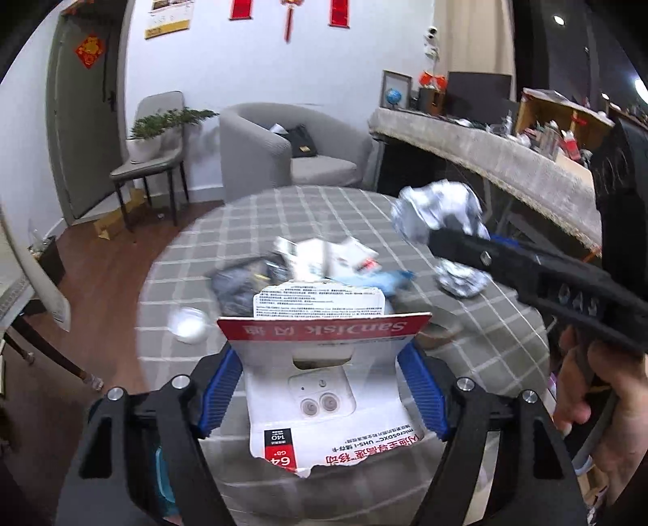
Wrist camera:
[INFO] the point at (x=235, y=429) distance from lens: 12.6 centimeters
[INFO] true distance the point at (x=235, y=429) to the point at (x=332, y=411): 7.6 centimeters
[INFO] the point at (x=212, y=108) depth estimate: 122.1 centimeters
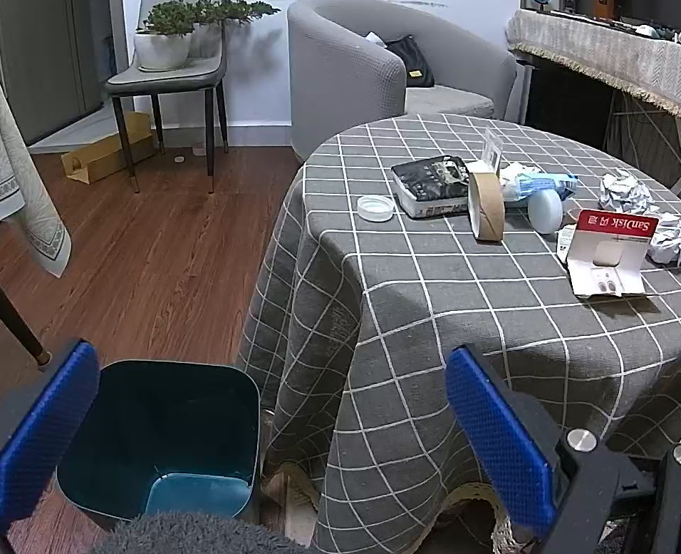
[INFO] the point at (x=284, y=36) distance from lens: 162.3 centimeters
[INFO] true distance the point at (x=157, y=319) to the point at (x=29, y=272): 50.2 centimeters
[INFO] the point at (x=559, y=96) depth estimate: 156.3 centimeters
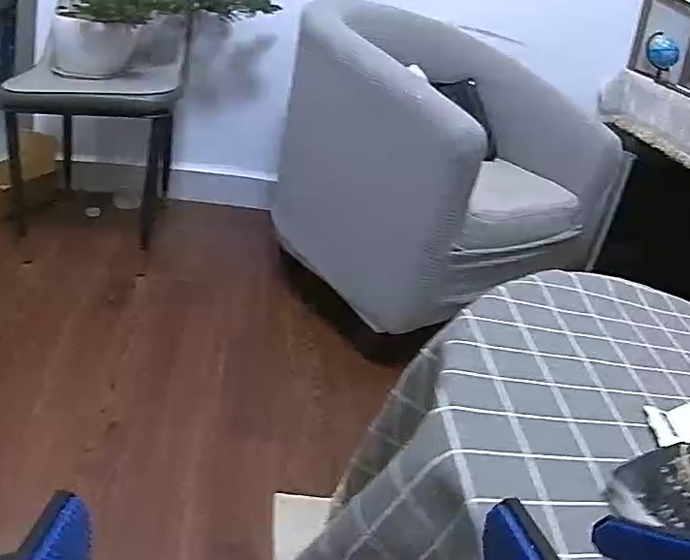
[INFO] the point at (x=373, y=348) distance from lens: 127.6 centimeters
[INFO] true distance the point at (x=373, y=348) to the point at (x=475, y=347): 91.0 centimeters
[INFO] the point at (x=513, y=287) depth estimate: 46.0 centimeters
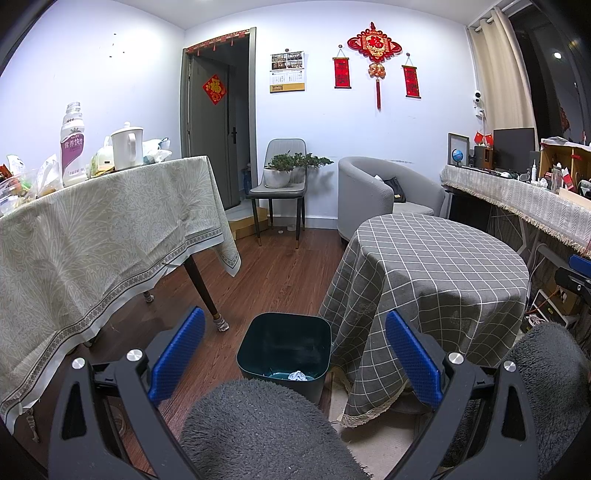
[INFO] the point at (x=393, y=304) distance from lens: 36.6 centimeters
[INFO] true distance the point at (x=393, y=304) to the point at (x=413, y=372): 31.7 centimeters
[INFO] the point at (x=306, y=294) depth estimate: 118.7 centimeters
